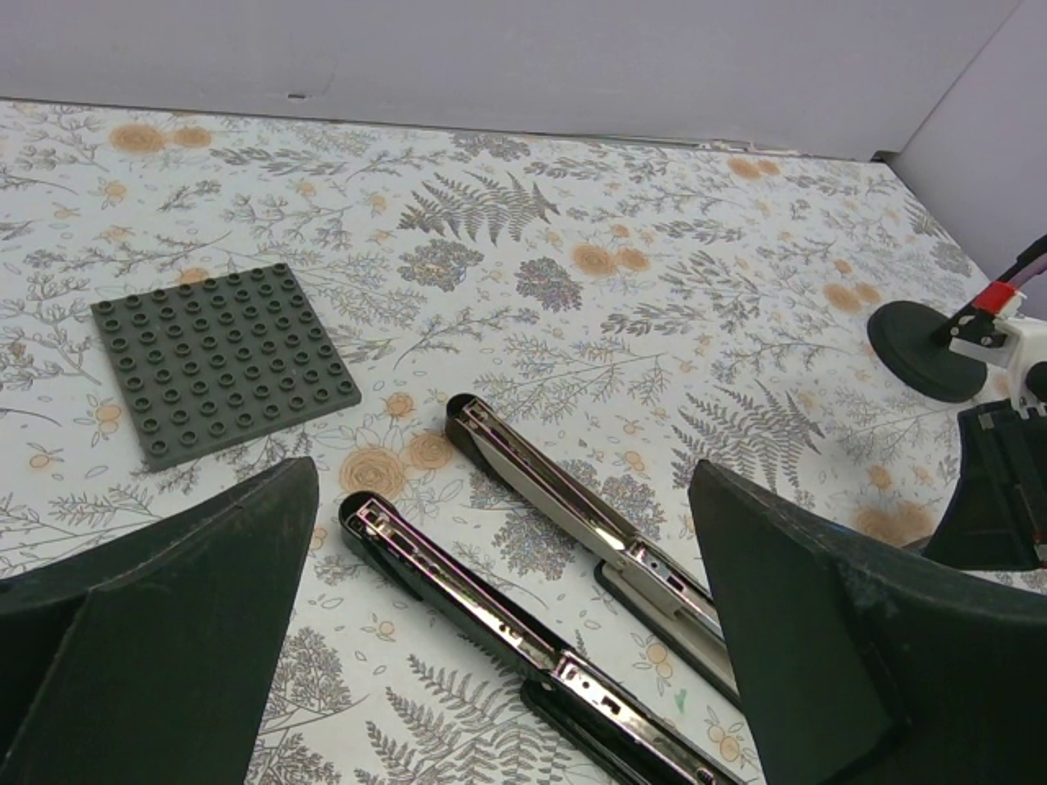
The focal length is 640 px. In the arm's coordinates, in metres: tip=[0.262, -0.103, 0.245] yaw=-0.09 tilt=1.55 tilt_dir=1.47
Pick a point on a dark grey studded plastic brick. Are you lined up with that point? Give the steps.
Dark grey studded plastic brick: pixel (226, 360)
Going straight down, the gripper lands at: (387, 705)
Gap right in the picture ≈ -0.125 m
Gap up in the picture ≈ 0.186 m
Picture right, in the arm's axes = (cos(yaw), sin(yaw)) = (cos(-0.09), sin(-0.09)) = (0.996, -0.090)
Picture up, in the arm's axes = (-sin(yaw), cos(yaw)) = (0.090, 0.996)
Move = gap right * picture right + gap up * picture up = -0.125 * (0.996, -0.090) + 0.186 * (0.090, 0.996) = (-0.108, 0.197) m
Goal = tip + move = (0.262, -0.103) + (-0.108, 0.197) = (0.154, 0.094) m
Distance to move = sqrt((-0.108)^2 + 0.197^2) = 0.225 m
Lined up (within 0.02 m)? 0.225 >= 0.02, so no
